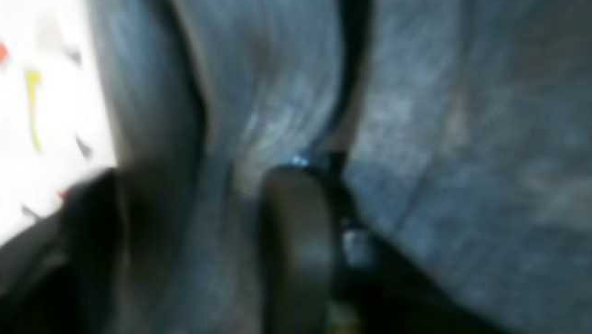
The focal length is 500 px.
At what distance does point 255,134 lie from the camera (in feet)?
0.330

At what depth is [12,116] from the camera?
0.131m

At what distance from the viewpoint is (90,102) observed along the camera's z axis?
0.122m

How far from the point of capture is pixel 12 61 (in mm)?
124

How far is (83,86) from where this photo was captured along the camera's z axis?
12.1cm

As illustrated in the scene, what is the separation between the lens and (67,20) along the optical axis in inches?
4.55

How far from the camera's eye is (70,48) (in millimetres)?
118
